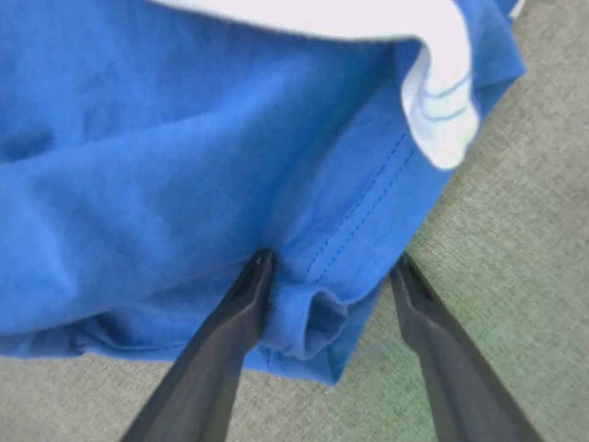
**Question:** Give me the range from the camera to pixel (173, 291). Use mm. Digits only.
**Answer:** 102

**Question:** Compute the norm of the vector from pixel (491, 70) to pixel (543, 22). Use mm. Digits only.
**Answer:** 30

**Question:** is pixel (588, 189) further away than 54 millimeters from cam
Write 1 for yes and 0 for no.
**Answer:** 1

**Question:** Please report the distance between the lens and pixel (216, 86). Use mm. Digits only.
**Answer:** 94

**Question:** For the log: distance between pixel (381, 302) and pixel (588, 189) (mm)? Digits only.
**Answer:** 74

**Question:** For this image, determine the depth of pixel (491, 70). Use mm. Digits only.
**Answer:** 77

**Question:** quick q: pixel (381, 302) under 50 millimeters from the cam? Write 1 for yes and 0 for no.
**Answer:** 0

**Question:** I want to know how far pixel (383, 373) is from the camera. Use mm. Digits only.
**Answer:** 97

